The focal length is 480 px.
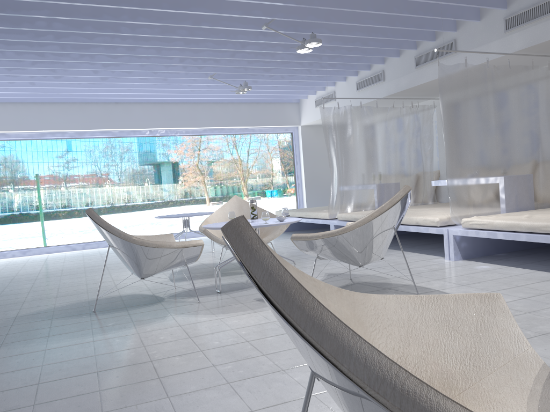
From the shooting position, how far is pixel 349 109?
6.58 meters

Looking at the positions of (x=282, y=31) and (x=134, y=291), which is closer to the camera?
(x=134, y=291)

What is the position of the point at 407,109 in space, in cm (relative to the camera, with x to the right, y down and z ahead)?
(194, -142, 696)

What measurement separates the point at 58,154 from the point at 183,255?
7088mm

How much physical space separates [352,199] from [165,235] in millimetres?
3228

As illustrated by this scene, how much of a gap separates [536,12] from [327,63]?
2890 mm

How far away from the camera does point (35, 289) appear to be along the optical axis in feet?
14.9

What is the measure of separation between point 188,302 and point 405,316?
8.28 feet

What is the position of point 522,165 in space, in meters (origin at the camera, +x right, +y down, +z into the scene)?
(2.52, -0.41, 4.85)

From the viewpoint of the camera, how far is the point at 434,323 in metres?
1.25

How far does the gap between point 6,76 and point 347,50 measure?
446 cm

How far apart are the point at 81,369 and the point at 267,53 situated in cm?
477

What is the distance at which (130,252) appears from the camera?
11.0 feet

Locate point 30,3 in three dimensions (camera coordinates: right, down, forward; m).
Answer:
(-2.12, -1.76, 4.13)

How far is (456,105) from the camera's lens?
14.7 ft

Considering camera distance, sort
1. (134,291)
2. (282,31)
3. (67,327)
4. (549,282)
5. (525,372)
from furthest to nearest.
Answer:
(282,31) > (134,291) > (549,282) > (67,327) > (525,372)

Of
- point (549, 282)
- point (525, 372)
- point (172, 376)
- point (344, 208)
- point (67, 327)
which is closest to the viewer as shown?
point (525, 372)

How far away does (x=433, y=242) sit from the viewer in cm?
582

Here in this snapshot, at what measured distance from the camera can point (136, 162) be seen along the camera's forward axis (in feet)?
32.6

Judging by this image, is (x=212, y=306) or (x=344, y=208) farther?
(x=344, y=208)

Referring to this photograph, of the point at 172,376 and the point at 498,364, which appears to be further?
the point at 172,376

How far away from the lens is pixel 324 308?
2.17ft

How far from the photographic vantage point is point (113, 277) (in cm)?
498
